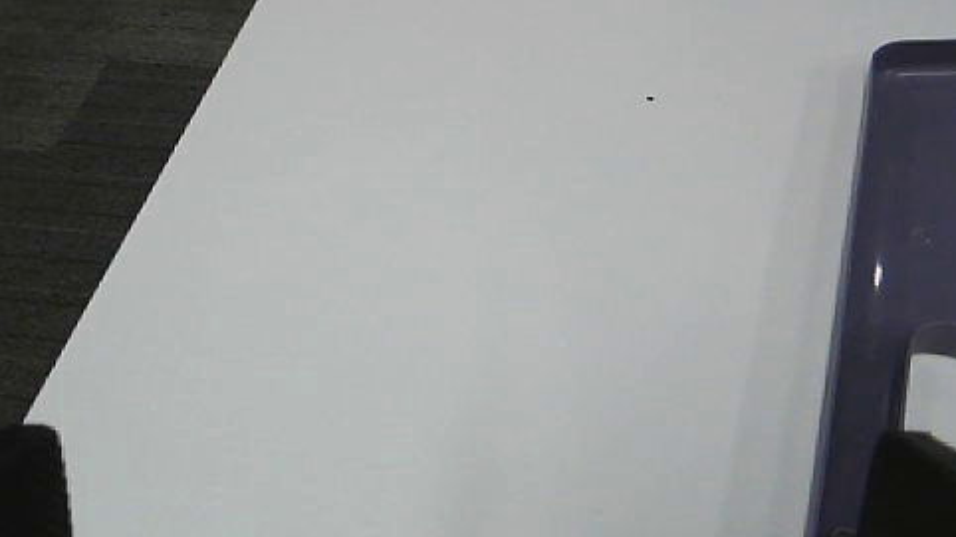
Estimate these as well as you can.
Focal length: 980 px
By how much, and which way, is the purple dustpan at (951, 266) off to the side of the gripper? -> right by 22.3 cm
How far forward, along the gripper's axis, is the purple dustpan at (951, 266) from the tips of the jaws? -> ~31.1 cm
